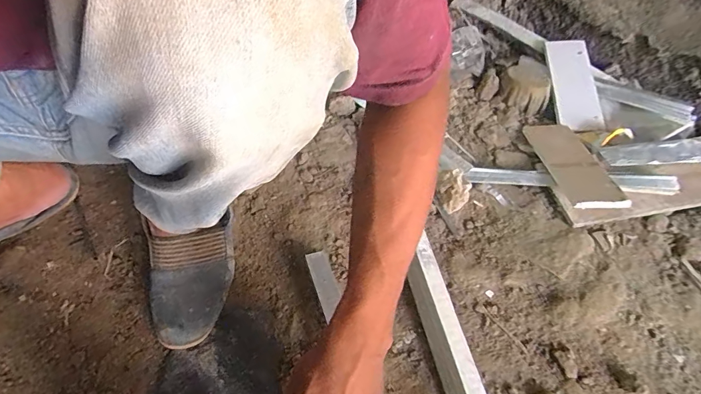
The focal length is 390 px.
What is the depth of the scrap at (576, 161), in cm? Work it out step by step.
Opposite edges: (523, 128), (629, 206)
Physical span: about 20.8 cm
Apparent span = sqrt((629 - 523)^2 + (206 - 128)^2) = 132 px
Distance = focal length * physical span / apparent span = 390 * 20.8 / 132 = 61.5 cm
